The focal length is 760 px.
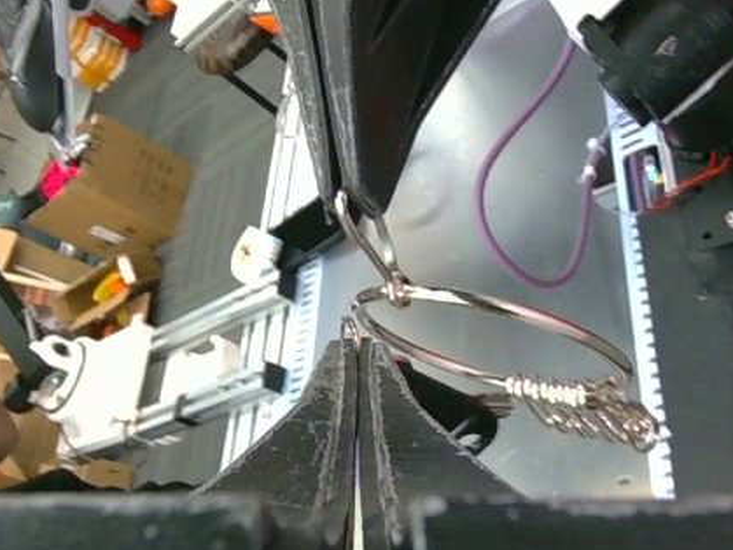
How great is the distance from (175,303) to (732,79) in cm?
232.6

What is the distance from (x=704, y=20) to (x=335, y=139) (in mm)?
340

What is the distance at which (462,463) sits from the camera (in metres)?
0.085

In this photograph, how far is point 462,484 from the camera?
0.078 m

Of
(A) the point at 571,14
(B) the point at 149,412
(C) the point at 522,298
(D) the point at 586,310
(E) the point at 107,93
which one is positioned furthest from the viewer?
(E) the point at 107,93

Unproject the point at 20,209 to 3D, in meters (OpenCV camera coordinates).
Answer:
(-1.388, -0.264, 3.010)

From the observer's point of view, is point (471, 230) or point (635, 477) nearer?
point (635, 477)

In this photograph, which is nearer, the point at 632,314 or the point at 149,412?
the point at 632,314

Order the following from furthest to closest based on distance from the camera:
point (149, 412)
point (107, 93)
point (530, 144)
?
point (107, 93)
point (149, 412)
point (530, 144)

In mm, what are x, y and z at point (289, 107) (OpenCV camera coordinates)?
(-108, -235, 1056)

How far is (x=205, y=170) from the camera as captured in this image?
2.908 meters

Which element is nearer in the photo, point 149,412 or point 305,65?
point 305,65

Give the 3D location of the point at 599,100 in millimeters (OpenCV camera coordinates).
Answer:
(197, -148, 636)

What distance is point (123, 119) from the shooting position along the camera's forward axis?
12.799ft

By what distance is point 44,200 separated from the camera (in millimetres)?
2813

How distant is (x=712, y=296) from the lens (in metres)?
0.491

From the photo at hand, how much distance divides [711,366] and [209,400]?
53.0cm

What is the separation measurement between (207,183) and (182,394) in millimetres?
2077

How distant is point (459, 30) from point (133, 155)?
2.871 meters

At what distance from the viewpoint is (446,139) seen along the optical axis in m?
0.760

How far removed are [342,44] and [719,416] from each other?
38.8 centimetres

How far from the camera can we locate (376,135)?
0.178 metres

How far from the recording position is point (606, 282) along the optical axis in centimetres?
55.6
